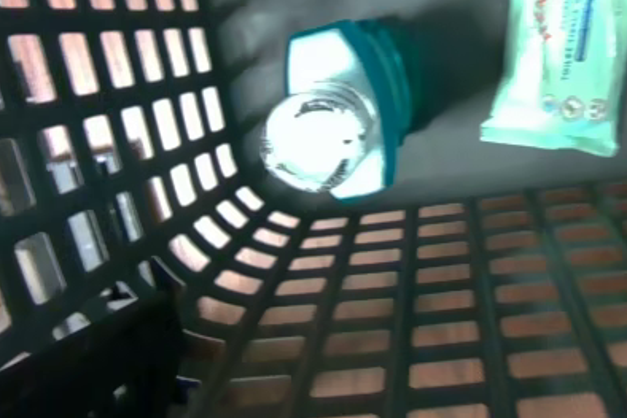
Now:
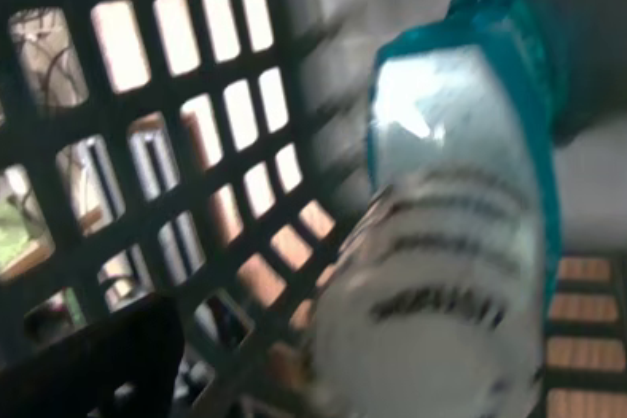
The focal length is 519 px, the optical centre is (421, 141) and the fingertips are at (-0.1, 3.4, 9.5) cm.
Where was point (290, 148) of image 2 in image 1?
[225, 147]
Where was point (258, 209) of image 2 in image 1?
[206, 186]
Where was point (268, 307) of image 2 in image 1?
[218, 249]
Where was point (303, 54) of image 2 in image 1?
[232, 77]
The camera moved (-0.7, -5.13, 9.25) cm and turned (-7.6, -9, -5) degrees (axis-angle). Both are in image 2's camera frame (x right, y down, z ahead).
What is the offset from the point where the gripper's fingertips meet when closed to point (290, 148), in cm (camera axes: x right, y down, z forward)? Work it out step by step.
Same point in image 1: (225, 147)
Lens distortion: small
Corrected for the turn = (225, 147) rotated by (7.6, 9, 5) degrees = (315, 66)
Shift in y = 66 − 148 = -82 px
Pixels from centre = 66 − 141 = -75 px
Depth = (focal length × move down − pixels from centre × move ahead) / shift = (519 × (-5.13) − (-75) × 9.25) / (-82) = (-2662.47 − (-693.75)) / (-82) = -1968.72 / (-82) = 24.0 cm
Right of the camera = (x − centre x) × depth / focal length = (290 − 421) × 24.0 / 519 = -6.1 cm
Down from the camera = (y − centre y) × depth / focal length = (148 − 141) × 24.0 / 519 = 0.3 cm
Offset = (right, down, depth) − fingertips = (-6.1, 0.3, 24.0) − (-0.1, 3.4, 9.5) = (-6.0, -3.1, 14.5) cm
Would the fingertips close on that exact spot? no
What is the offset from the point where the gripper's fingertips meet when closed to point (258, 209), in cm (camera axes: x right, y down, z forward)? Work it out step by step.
Same point in image 1: (206, 186)
Lens distortion: small
Corrected for the turn = (206, 186) rotated by (7.6, 9, 5) degrees = (296, 102)
Shift in y = 102 − 209 = -107 px
Pixels from centre = 102 − 141 = -39 px
Depth = (focal length × move down − pixels from centre × move ahead) / shift = (519 × (-5.13) − (-39) × 9.25) / (-107) = (-2662.47 − (-360.75)) / (-107) = -2301.72 / (-107) = 21.5 cm
Right of the camera = (x − centre x) × depth / focal length = (258 − 421) × 21.5 / 519 = -6.8 cm
Down from the camera = (y − centre y) × depth / focal length = (209 − 141) × 21.5 / 519 = 2.8 cm
Offset = (right, down, depth) − fingertips = (-6.8, 2.8, 21.5) − (-0.1, 3.4, 9.5) = (-6.7, -0.6, 12.0) cm
Would the fingertips close on that exact spot? no
